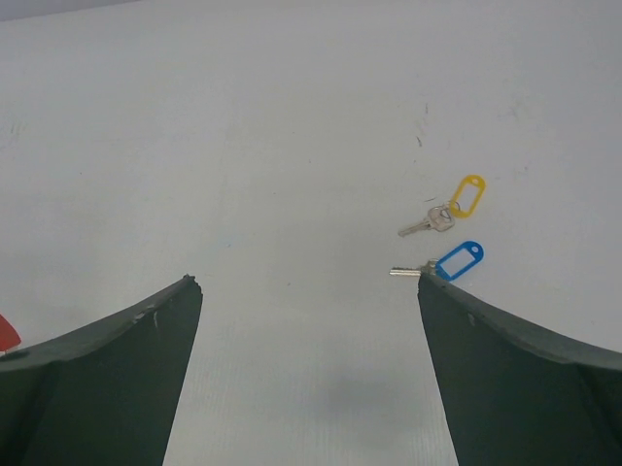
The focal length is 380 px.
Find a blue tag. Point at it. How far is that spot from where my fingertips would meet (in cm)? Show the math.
Where the fingertips would meet: pixel (308, 282), depth ≈ 14.9 cm
Blue tag: pixel (457, 262), depth ≈ 33.9 cm
Forward = object depth − fingertip depth = 33.9 − 14.9 = 19.0 cm
Right of the fingertips ≈ 13.2 cm
Down from the fingertips ≈ 0.4 cm
Total distance = √(forward² + right² + down²) = √(19.0² + 13.2² + 0.4²) = 23.1 cm
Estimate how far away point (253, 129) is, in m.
0.44
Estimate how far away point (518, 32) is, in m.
0.42
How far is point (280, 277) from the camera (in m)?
0.37
